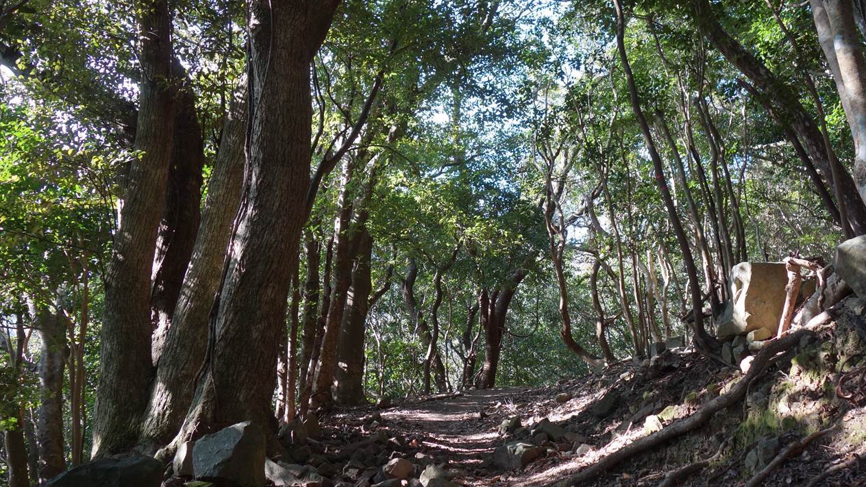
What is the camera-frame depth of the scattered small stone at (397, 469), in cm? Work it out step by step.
Edge pixels: (383, 468), (414, 468)
Actual span across the view ≈ 31.1 cm
Span in the image = 414 - 383 = 31 px
Focal length ≈ 660 px
Distance = focal length * actual span / span in the image = 660 * 31.1 / 31 = 662.1 cm
